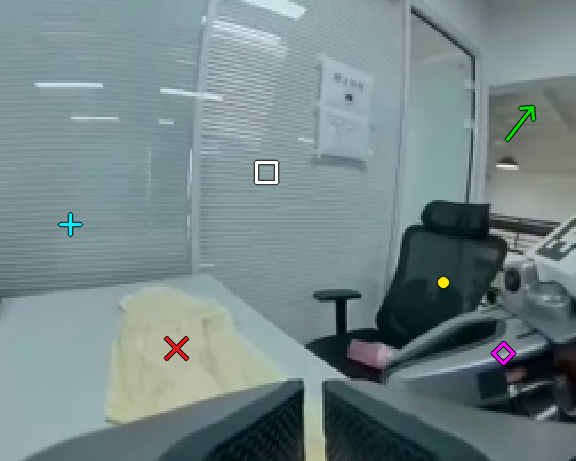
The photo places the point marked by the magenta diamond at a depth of 12 cm.
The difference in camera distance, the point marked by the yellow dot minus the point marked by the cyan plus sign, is 24 cm.
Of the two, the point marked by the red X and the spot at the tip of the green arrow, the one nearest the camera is the point marked by the red X.
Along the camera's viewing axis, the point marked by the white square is 113 cm out.
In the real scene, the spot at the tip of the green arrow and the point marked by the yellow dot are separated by 324 cm, point to point.
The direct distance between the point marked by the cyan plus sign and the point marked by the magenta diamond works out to 112 cm.
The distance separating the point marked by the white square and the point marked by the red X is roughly 81 cm.
